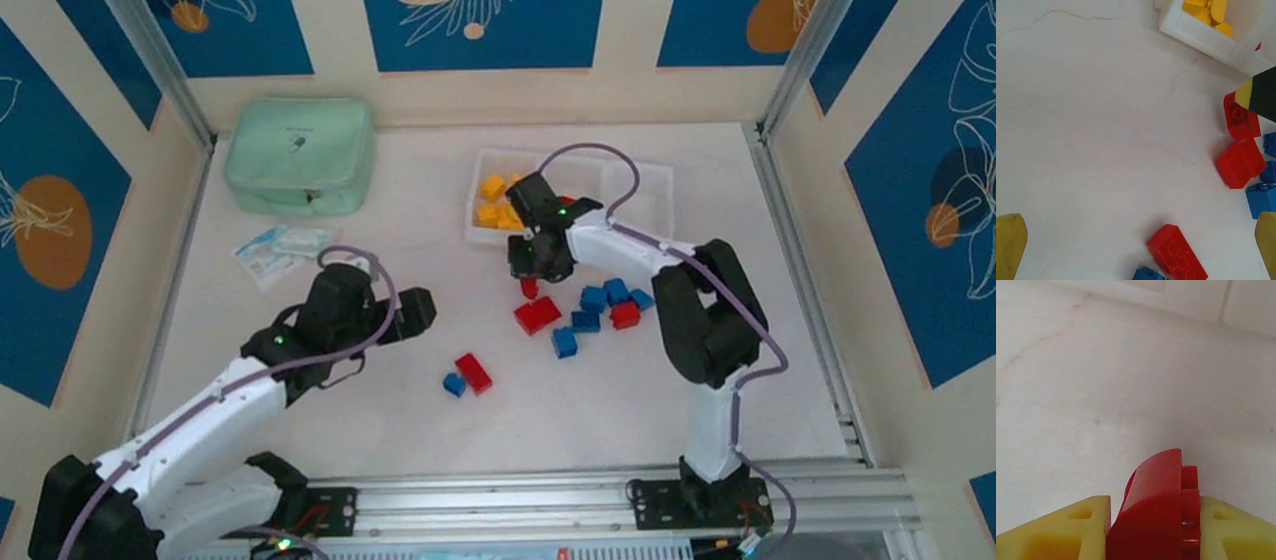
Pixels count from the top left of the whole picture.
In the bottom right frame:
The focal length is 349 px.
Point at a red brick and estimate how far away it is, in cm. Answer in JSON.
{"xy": [1155, 534], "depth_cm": 7.3}
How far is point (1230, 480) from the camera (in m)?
0.126
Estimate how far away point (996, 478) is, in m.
0.144
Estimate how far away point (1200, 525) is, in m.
0.076
